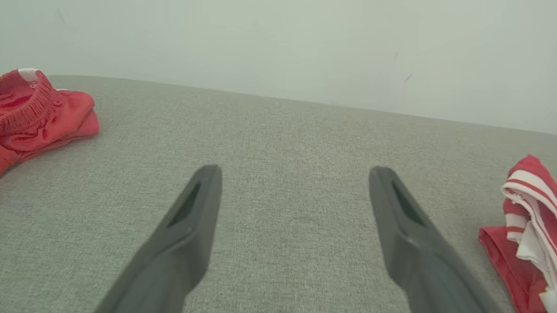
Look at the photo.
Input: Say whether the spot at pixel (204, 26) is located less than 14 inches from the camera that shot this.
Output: no
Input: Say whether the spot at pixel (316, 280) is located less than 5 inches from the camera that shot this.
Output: no
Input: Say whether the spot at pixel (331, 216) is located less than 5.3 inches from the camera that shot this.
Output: no
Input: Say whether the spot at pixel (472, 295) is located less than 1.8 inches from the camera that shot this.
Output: no
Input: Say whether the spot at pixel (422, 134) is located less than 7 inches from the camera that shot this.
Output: no
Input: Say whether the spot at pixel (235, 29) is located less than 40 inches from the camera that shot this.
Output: yes
